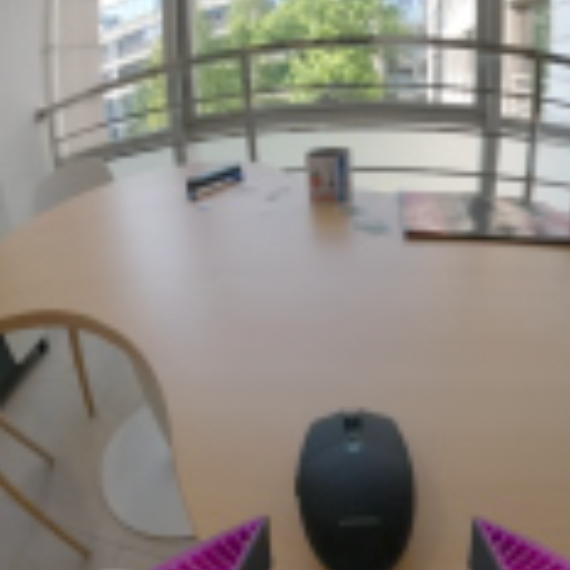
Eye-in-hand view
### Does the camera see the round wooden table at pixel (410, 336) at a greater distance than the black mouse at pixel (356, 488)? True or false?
True.

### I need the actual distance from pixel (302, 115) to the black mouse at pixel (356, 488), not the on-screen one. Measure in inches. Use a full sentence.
The vector from pixel (302, 115) to the black mouse at pixel (356, 488) has a length of 77.9 in.

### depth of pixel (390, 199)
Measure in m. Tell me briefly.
Pixel (390, 199) appears at a camera distance of 0.700 m.

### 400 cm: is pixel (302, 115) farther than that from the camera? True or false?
False.

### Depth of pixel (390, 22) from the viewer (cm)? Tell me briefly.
The distance from the camera to pixel (390, 22) is 163.7 cm.

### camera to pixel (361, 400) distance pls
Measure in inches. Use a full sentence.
From where the picture was taken, pixel (361, 400) is about 11.7 in away.

